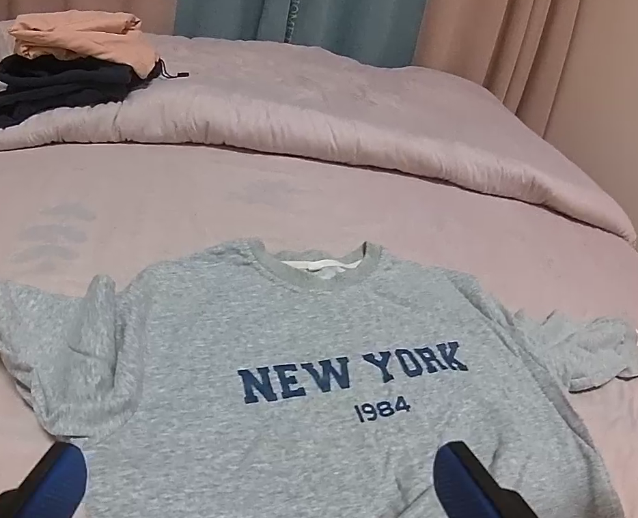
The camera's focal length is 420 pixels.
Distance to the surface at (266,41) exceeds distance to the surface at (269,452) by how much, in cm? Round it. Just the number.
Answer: 94
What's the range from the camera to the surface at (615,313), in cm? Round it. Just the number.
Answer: 53
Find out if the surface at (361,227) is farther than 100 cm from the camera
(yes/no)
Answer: no
